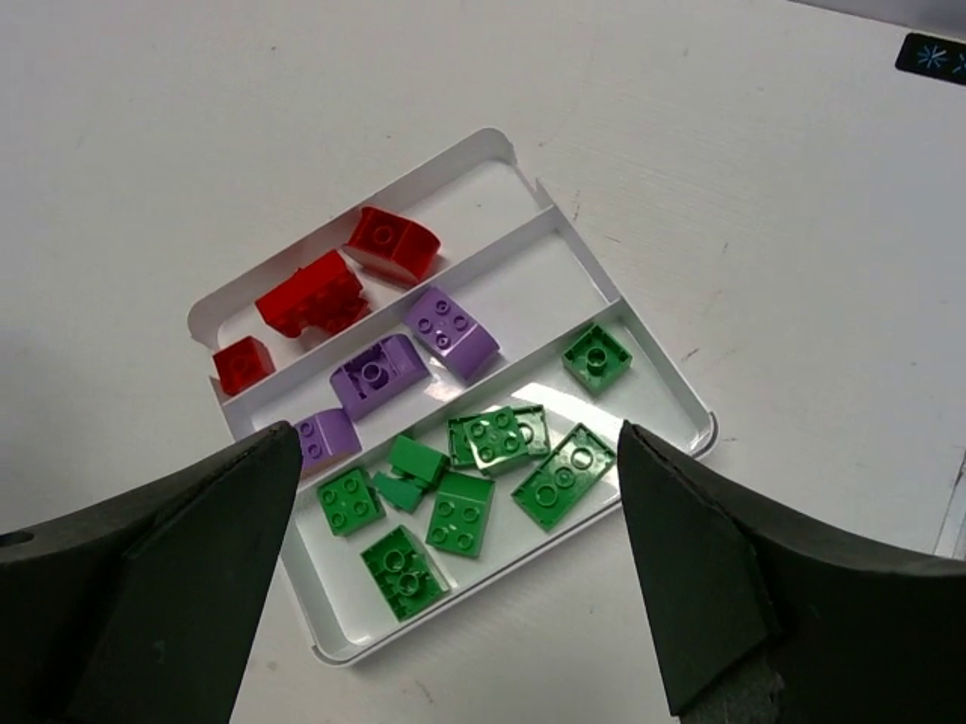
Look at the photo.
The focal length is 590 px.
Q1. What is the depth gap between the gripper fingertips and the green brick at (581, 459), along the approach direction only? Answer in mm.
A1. Approximately 112 millimeters

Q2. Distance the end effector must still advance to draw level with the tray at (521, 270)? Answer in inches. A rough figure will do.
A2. Approximately 9 inches

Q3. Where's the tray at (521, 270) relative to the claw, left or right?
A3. Right

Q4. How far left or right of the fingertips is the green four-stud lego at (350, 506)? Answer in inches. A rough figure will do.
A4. 3 inches to the left

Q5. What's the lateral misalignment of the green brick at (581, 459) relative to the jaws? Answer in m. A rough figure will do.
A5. 0.07 meters to the right

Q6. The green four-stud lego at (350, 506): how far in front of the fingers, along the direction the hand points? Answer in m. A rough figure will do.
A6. Approximately 0.09 meters

